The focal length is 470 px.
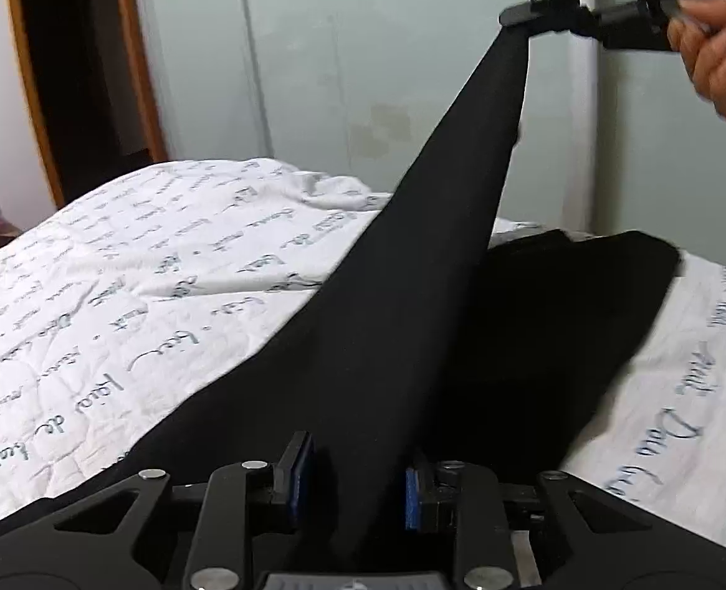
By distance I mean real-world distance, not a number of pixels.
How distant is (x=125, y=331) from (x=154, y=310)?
29mm

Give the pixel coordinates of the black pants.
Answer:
(407, 314)

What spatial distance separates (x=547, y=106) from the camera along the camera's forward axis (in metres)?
0.530

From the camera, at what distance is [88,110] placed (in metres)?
2.947

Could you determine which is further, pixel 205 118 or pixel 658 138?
pixel 205 118

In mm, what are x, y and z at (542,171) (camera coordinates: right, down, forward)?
(241, -170, 582)

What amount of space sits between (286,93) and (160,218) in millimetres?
532

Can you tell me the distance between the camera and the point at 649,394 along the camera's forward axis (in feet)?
0.670

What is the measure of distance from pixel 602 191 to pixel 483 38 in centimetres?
25.5

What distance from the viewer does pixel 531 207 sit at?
0.624 meters

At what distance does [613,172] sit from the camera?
1.692 feet

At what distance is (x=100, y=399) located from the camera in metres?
0.254

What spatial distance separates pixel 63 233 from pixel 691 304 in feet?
2.281

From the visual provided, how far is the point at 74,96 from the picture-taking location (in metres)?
2.666

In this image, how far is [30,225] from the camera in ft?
7.020

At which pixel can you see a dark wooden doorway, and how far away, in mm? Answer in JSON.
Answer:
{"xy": [71, 59], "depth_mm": 2553}

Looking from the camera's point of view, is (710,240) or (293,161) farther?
(293,161)

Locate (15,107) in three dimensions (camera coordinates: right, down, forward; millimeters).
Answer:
(-1873, -1073, 1871)

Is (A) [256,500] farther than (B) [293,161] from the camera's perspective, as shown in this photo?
No
